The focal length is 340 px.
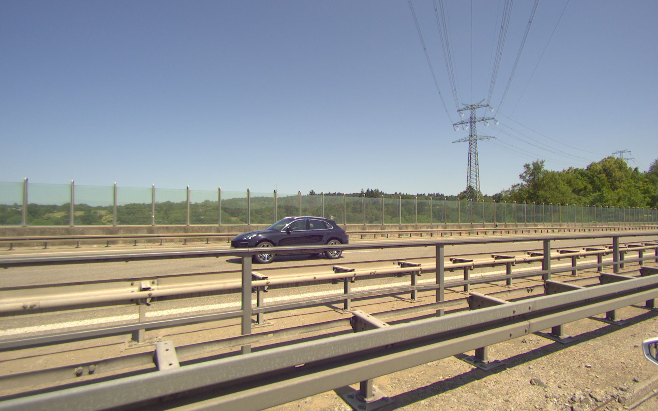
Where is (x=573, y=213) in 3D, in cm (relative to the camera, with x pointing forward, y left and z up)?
(4817, -3454, -72)

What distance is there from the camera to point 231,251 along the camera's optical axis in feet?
51.1

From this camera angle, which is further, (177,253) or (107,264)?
(177,253)

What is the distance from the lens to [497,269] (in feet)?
32.1

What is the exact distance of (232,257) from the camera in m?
13.4

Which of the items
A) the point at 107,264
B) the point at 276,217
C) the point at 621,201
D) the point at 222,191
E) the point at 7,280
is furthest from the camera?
the point at 621,201

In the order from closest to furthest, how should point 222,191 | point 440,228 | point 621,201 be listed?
1. point 222,191
2. point 440,228
3. point 621,201

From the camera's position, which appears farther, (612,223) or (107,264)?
(612,223)

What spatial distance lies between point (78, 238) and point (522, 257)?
20.5 m

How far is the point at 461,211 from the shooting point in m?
35.3

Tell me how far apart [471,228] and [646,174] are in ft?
226

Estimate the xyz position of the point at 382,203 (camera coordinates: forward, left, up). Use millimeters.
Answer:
(29986, -4537, 409)

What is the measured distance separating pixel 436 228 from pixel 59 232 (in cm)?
2805

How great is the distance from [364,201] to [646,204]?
76.0 meters

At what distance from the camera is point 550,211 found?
44.2 metres

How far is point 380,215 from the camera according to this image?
98.3ft

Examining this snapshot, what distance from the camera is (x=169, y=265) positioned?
1080cm

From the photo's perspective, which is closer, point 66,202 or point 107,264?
point 107,264

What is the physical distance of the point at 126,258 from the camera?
513 inches

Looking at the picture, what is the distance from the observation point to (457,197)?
35.1m

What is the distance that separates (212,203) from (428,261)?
63.1ft

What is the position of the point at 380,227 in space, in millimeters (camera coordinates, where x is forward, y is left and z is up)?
(28093, -4071, -1581)

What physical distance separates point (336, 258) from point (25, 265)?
1022 cm
